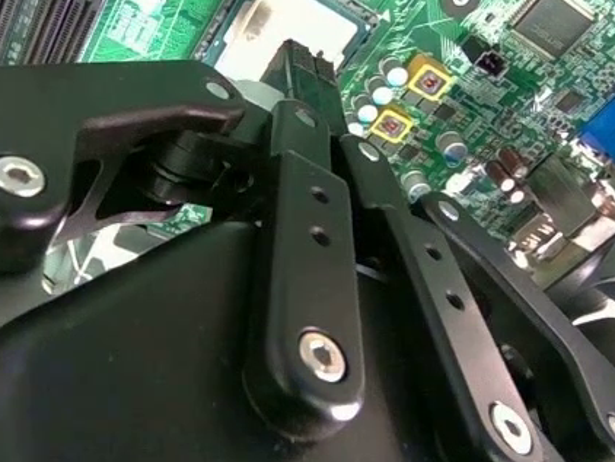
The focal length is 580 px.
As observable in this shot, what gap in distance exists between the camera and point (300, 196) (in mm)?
94

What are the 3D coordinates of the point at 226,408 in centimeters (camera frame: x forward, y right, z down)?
(6.4, -0.9, 1.9)

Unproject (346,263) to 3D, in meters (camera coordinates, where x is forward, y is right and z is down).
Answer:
(0.086, 0.005, 0.005)

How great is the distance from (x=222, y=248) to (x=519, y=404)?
0.152ft

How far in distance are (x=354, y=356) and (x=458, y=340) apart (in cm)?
2.2

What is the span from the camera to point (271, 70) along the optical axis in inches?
6.16

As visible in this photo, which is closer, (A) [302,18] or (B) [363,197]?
(B) [363,197]

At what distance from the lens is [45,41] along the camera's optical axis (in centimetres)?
15.6

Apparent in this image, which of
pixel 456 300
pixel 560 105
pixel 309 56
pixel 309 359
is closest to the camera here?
pixel 309 359

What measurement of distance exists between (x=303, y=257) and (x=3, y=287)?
0.127 ft

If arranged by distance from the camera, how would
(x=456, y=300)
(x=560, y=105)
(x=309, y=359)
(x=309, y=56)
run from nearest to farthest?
(x=309, y=359)
(x=456, y=300)
(x=309, y=56)
(x=560, y=105)

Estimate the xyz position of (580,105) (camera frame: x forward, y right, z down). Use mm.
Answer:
(196, 90, -42)

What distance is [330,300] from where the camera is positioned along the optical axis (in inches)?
3.04

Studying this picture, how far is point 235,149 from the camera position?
108 mm

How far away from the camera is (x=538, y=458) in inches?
3.01

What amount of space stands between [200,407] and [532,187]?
0.177m

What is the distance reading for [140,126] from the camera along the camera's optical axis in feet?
0.311

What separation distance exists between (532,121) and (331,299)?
148 millimetres

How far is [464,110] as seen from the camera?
19.2 centimetres

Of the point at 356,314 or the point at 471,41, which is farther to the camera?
the point at 471,41

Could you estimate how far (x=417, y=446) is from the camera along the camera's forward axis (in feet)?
0.248

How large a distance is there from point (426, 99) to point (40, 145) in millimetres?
138

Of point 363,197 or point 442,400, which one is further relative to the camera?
point 363,197
